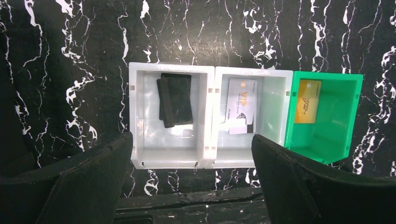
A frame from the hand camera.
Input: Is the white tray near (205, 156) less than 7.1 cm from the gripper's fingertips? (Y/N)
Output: N
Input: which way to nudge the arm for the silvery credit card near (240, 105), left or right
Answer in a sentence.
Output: To line up with the silvery credit card near (240, 105), the gripper must shift right.
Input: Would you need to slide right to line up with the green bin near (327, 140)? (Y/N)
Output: Y
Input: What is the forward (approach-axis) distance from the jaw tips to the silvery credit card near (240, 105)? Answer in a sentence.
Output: Projected onto the approach axis, the distance from the fingertips to the silvery credit card near (240, 105) comes to 17.5 cm.
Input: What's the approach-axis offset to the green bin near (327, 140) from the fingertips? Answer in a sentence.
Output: The remaining forward travel before the fingers are even with the green bin near (327, 140) is 12.2 cm.
